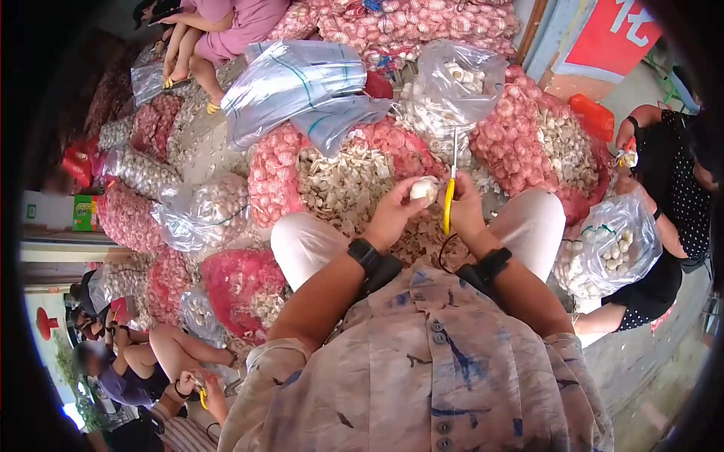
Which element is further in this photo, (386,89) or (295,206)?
(386,89)

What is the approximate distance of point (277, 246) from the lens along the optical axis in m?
0.48

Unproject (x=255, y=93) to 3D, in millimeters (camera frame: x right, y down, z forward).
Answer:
(-517, -640, 757)

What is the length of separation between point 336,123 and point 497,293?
56.4cm

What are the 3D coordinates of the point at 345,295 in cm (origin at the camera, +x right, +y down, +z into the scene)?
(-4.5, 8.2, 33.8)

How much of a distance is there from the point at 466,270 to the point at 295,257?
335 mm

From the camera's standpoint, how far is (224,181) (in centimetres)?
79.0

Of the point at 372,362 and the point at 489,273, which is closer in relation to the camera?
the point at 372,362

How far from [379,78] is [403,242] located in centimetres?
70.2

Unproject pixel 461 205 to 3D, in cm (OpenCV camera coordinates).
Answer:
(15.3, -6.3, 39.1)

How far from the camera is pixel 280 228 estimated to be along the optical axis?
0.47 m

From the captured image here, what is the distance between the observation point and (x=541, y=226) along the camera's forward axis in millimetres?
354

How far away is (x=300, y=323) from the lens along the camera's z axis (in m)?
0.32

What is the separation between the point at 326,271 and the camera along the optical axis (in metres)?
0.36

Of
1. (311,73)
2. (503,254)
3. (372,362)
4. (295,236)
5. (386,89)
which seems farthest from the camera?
(386,89)

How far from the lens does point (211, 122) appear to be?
1.08 m

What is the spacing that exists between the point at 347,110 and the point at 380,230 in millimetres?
431

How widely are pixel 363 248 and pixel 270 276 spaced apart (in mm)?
662

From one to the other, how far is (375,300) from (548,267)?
0.35 m

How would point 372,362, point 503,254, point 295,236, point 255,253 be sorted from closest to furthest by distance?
1. point 372,362
2. point 503,254
3. point 295,236
4. point 255,253

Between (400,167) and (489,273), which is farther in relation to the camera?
(400,167)

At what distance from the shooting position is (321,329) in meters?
0.32

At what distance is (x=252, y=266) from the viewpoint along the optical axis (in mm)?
853
